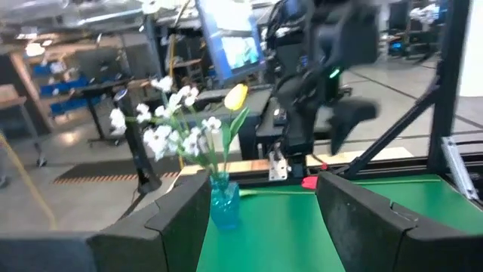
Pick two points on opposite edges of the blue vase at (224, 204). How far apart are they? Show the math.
Physical span ≈ 13.4 cm
Endpoints: (224, 172), (225, 229)
Apparent span = √((225 - 224)² + (229 - 172)²) = 57 px
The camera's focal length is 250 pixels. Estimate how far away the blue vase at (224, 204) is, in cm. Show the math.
Depth = focal length · physical span / apparent span = 250 · 13.4 / 57 = 58.8 cm
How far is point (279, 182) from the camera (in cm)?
69.3
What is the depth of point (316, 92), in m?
0.377
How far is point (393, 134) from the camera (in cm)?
61.3
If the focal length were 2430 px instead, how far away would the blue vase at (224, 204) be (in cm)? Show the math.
Depth = focal length · physical span / apparent span = 2430 · 13.4 / 57 = 571.3 cm
